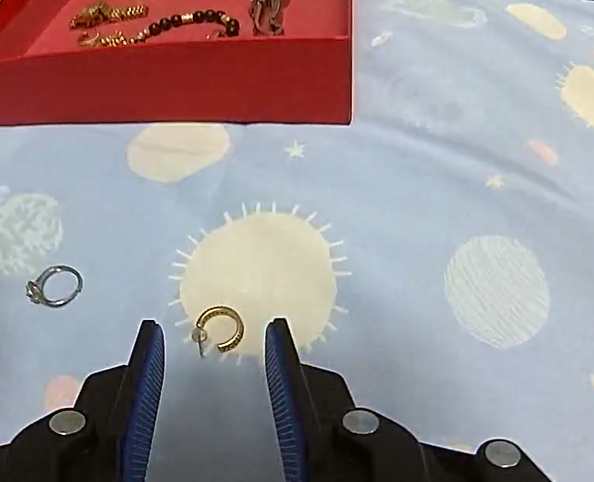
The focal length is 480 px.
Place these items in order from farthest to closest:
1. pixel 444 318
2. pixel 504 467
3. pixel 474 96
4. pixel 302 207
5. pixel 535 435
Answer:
pixel 474 96, pixel 302 207, pixel 444 318, pixel 535 435, pixel 504 467

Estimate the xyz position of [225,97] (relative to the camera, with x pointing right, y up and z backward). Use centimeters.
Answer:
(-3.3, 6.7, -21.5)

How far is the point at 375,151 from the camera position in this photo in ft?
0.699

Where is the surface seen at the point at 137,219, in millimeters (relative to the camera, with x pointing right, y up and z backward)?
(-69, 9, -200)

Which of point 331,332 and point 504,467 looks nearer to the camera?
point 504,467

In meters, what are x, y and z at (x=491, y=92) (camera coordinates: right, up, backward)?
(0.108, 0.077, -0.234)

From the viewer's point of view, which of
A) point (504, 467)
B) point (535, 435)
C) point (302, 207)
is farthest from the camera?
point (302, 207)

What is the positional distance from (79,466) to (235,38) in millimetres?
173

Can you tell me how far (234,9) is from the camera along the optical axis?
0.966 ft

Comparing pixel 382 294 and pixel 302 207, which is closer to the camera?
pixel 382 294

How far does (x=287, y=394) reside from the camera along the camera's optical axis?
0.098m

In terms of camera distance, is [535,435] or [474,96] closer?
[535,435]

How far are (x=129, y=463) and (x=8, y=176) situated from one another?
0.680ft

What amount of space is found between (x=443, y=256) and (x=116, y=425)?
14.3cm

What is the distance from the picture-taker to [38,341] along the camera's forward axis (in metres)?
0.167

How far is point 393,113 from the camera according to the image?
22.5 cm

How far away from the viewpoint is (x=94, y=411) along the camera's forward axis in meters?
0.078

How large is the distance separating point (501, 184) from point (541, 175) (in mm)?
24

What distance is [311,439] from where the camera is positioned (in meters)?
0.083

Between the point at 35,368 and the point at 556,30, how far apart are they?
365mm

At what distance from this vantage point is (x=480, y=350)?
6.35 inches

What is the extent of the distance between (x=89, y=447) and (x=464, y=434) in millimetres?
122

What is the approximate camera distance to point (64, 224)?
200 millimetres
